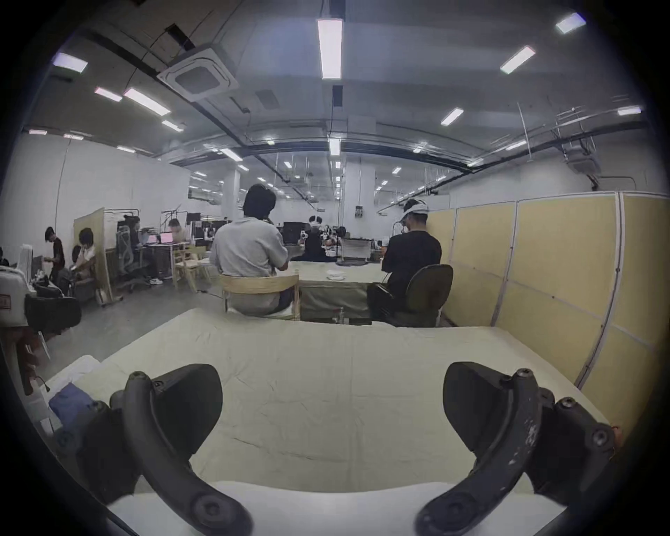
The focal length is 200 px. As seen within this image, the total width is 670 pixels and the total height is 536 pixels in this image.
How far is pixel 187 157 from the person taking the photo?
5326 mm

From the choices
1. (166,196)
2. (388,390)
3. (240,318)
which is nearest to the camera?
(388,390)

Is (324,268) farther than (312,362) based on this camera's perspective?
Yes

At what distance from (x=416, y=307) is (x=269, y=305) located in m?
1.004

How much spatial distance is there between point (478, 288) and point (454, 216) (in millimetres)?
990

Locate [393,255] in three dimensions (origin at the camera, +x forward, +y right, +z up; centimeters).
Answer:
(146.8, 44.7, 10.0)

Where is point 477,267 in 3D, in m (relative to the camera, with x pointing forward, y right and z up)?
(1.658, 1.427, 0.015)

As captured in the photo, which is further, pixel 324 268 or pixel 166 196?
pixel 166 196

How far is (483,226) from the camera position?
5.213 ft

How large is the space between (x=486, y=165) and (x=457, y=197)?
303.2 cm

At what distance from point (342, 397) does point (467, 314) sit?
1.798 m

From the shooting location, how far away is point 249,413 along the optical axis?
1.394 feet

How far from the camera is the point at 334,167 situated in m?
7.194

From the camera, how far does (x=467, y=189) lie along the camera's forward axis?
6.969 m

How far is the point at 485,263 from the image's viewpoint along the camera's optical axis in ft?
5.057

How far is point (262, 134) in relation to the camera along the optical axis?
5574 millimetres

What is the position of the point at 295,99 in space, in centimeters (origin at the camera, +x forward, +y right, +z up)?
(462.5, -125.3, 525.8)

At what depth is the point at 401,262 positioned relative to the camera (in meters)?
1.439

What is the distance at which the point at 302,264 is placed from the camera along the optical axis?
275.7 cm

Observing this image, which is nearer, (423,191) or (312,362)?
(312,362)

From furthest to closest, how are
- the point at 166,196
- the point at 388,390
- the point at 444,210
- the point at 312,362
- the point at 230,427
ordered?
the point at 166,196
the point at 444,210
the point at 312,362
the point at 388,390
the point at 230,427

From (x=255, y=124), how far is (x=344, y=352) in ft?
27.456

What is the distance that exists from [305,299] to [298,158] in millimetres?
7257
